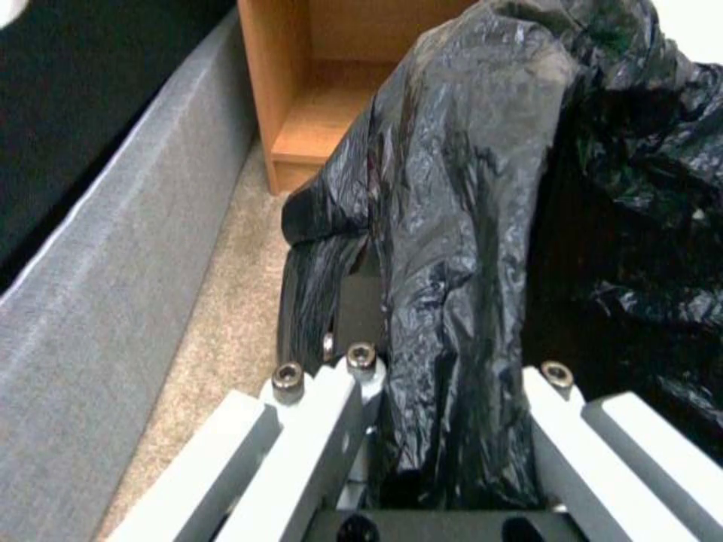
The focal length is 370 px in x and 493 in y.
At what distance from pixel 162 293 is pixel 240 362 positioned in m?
0.114

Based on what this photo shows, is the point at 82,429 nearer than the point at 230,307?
Yes

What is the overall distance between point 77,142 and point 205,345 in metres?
0.226

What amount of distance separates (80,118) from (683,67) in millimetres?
471

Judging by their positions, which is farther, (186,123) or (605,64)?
(186,123)

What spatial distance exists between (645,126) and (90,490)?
1.552 feet

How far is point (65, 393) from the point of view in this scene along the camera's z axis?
319mm

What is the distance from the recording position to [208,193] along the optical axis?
0.558m

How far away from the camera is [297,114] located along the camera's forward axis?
2.277 feet

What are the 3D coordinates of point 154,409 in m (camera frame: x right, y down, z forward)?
(-0.249, 0.126, 0.442)

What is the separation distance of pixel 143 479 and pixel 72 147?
27.0cm

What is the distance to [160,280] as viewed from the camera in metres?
0.441

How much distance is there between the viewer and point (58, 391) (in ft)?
1.025

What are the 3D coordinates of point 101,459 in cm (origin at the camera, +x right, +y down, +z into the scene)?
(-25.7, 14.2, 36.4)

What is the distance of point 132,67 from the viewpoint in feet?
1.440

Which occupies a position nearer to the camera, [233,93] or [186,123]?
[186,123]

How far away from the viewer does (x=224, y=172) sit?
0.611 meters

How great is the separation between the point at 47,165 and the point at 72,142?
0.034 metres

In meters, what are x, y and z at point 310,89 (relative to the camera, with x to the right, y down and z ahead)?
(-0.099, -0.274, 0.743)

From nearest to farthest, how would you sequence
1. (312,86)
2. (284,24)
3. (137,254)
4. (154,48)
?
(137,254)
(154,48)
(284,24)
(312,86)

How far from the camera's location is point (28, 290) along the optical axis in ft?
1.008

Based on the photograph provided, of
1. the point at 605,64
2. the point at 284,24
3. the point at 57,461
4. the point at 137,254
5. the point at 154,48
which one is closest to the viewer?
the point at 605,64

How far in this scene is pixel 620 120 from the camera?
137 millimetres
